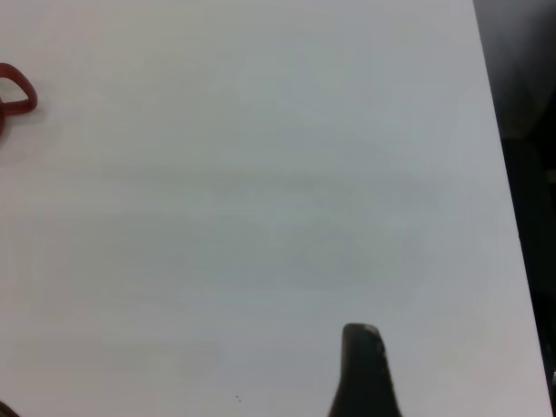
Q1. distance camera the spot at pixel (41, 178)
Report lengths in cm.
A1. Approximately 53.3 centimeters.

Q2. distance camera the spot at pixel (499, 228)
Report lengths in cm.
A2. Approximately 51.7 centimeters.

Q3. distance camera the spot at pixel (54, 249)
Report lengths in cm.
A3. Approximately 49.9 centimeters.

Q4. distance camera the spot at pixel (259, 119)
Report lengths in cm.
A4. Approximately 57.1 centimeters.

